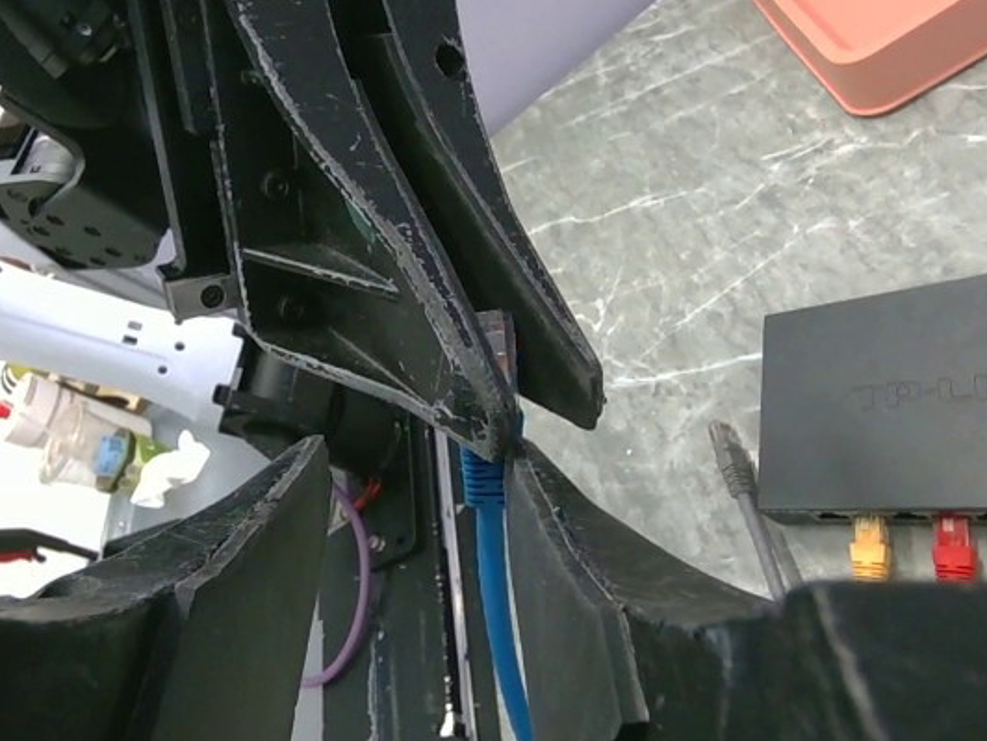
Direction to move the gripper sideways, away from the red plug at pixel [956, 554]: left.
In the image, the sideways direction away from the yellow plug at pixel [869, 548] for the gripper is left.
